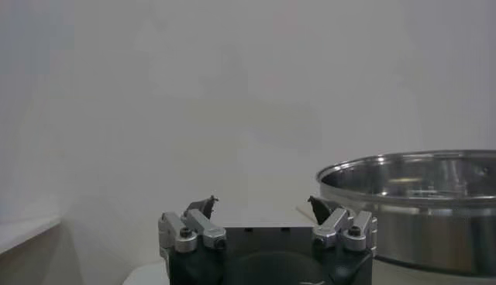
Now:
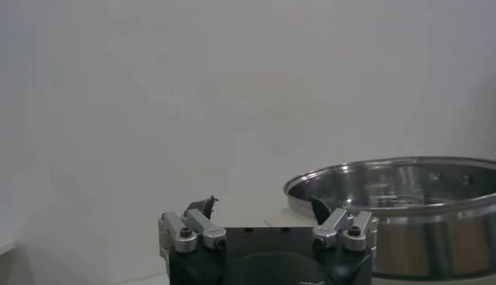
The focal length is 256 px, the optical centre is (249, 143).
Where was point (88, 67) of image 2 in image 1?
[128, 56]
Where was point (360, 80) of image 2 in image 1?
[399, 70]
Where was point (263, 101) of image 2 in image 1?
[294, 90]
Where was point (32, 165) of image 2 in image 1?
[78, 147]
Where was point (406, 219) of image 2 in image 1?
[450, 211]
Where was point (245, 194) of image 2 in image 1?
[273, 183]
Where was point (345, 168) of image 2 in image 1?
[380, 160]
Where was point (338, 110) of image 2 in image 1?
[373, 101]
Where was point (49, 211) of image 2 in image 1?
[92, 190]
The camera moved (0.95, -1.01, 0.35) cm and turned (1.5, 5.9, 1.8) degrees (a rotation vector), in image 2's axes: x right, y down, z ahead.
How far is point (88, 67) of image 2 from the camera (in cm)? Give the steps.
Match in image 1: (128, 56)
Lens distortion: small
With the camera's turn undone = (128, 56) rotated by (-1.5, -5.9, -1.8) degrees = (92, 63)
Parallax in x = 92 − 88 = 4 px, too small to triangulate
Estimated depth ≈ 60.8 cm
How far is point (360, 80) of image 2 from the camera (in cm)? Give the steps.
Match in image 1: (399, 70)
Lens distortion: small
With the camera's turn undone = (399, 70) rotated by (-1.5, -5.9, -1.8) degrees = (363, 77)
Parallax in x = 363 − 360 = 3 px, too small to triangulate
Estimated depth ≈ 69.6 cm
